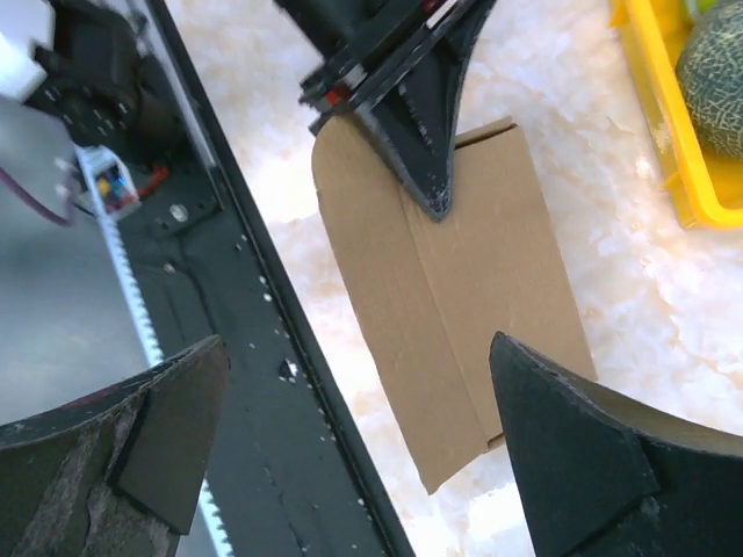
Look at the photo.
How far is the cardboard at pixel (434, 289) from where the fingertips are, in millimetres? 125
